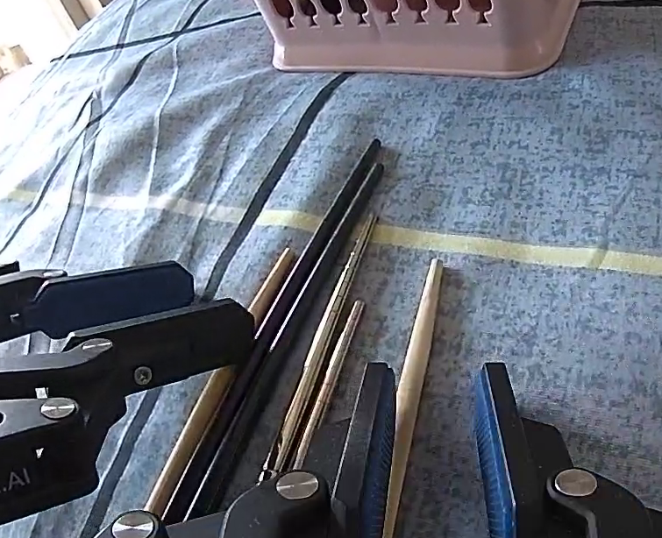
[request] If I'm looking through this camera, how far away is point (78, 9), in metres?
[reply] 1.234
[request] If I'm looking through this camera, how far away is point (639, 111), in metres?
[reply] 0.158
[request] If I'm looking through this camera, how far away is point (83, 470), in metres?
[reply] 0.091
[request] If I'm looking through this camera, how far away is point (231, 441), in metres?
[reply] 0.143
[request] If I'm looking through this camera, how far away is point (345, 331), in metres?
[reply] 0.151
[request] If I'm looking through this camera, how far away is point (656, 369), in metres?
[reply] 0.111
